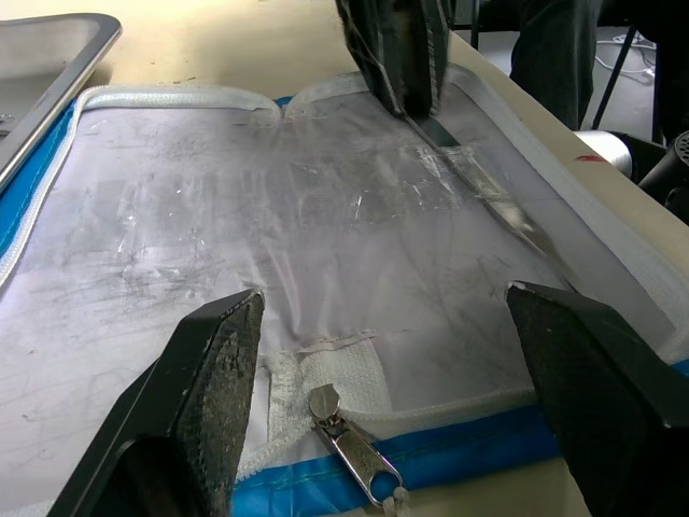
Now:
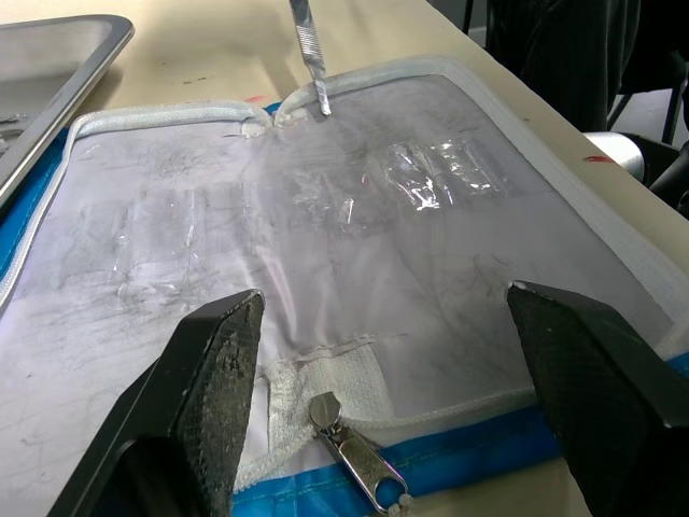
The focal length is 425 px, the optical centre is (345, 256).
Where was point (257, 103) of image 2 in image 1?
[269, 95]
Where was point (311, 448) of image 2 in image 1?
[309, 439]
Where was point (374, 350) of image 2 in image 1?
[375, 345]
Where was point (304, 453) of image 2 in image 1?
[302, 444]
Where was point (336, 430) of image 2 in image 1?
[334, 421]
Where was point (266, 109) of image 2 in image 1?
[277, 101]
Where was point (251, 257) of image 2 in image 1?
[257, 248]
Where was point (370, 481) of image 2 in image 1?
[366, 474]
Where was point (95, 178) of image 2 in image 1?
[102, 159]
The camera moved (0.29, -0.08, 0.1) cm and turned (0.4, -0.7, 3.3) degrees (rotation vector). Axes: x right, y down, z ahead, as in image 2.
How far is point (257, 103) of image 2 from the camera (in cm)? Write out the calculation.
Match in image 1: (269, 95)
Lens distortion: small
With the camera's turn undone = (269, 95) rotated by (-0.4, 0.7, -3.3) degrees = (266, 103)
Shift in x = 266 - 257 = 9 px, too small to triangulate
Depth ~ 20.3 cm
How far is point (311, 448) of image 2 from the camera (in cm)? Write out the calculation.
Match in image 1: (309, 439)
Lens distortion: small
With the camera's turn undone = (309, 439) rotated by (-0.4, 0.7, -3.3) degrees = (325, 444)
Shift in x = 325 - 311 = 14 px
Pixels from centre = 325 - 345 = -20 px
Depth = (focal length * move right - pixels from centre * move ahead) / shift = (425 * 0.29 - (-20) * 0.1) / 14 = (123.25 - (-2)) / 14 = 125.25 / 14 = 8.9 cm
